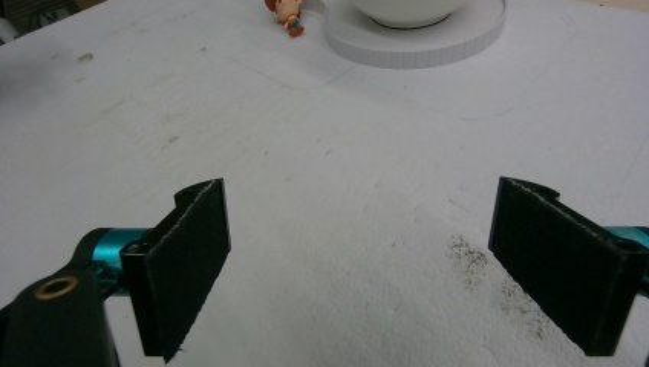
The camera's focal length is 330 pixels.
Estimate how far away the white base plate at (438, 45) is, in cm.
28.4
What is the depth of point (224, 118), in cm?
26.5
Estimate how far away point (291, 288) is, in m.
0.17
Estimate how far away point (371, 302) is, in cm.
15.5
